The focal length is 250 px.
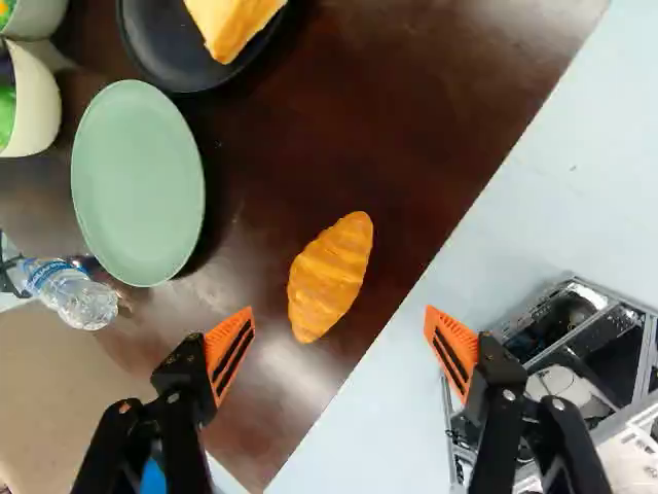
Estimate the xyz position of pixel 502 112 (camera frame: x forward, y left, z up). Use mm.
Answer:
(188, -126, 111)

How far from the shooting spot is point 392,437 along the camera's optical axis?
43.17 inches

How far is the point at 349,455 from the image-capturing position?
118.8 cm

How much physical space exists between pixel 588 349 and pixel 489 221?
0.445 m

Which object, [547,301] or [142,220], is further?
[547,301]

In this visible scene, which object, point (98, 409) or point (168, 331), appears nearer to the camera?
point (168, 331)

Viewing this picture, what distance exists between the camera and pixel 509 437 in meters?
0.091

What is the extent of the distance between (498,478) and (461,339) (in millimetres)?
68

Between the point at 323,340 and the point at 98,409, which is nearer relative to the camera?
the point at 323,340

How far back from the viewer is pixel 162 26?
0.905 feet

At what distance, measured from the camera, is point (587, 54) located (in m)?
0.685

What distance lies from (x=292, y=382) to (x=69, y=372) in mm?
683

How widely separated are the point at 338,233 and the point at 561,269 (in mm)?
938

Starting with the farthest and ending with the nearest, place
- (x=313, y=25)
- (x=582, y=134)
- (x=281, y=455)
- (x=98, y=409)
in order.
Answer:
(x=582, y=134)
(x=98, y=409)
(x=281, y=455)
(x=313, y=25)

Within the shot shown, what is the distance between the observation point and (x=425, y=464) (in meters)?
1.066

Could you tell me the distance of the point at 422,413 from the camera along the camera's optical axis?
3.390 ft

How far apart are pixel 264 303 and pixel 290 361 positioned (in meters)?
0.076

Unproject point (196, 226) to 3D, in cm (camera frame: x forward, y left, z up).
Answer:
(29.0, 16.8, 3.5)

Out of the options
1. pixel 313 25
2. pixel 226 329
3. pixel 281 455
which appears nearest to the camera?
pixel 226 329

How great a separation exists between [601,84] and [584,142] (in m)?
0.166

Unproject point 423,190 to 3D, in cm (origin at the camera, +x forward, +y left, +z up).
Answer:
(21.6, -7.4, 5.8)

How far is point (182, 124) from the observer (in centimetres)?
27.3

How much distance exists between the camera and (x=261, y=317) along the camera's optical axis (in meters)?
0.294
